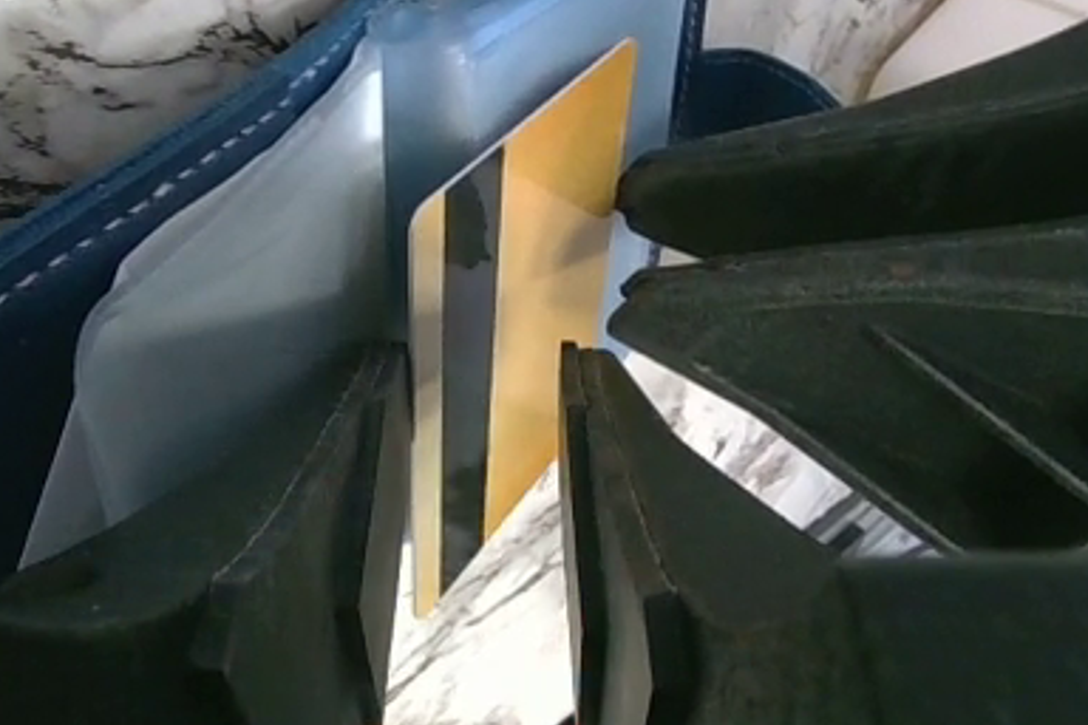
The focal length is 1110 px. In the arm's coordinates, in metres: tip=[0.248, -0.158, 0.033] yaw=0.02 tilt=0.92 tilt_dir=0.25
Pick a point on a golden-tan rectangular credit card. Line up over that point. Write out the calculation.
Golden-tan rectangular credit card: at (514, 239)
Spot straight below the gripper: (440, 347)
Gap right in the picture ~ 0.016 m
Gap up in the picture ~ 0.009 m
Picture right, in the arm's axes = (cos(yaw), sin(yaw)) = (cos(0.02), sin(0.02)) = (1.000, 0.020)
Picture up, in the arm's axes = (-sin(yaw), cos(yaw)) = (-0.020, 1.000)
Move = gap right * picture right + gap up * picture up = 0.016 * (1.000, 0.020) + 0.009 * (-0.020, 1.000) = (0.016, 0.009) m
Target = tip + move = (0.248, -0.158) + (0.016, 0.009) = (0.264, -0.149) m
Length of the move = sqrt(0.016**2 + 0.009**2) = 0.018 m
Lined up already (within 0.02 m)? 0.018 < 0.02, so yes
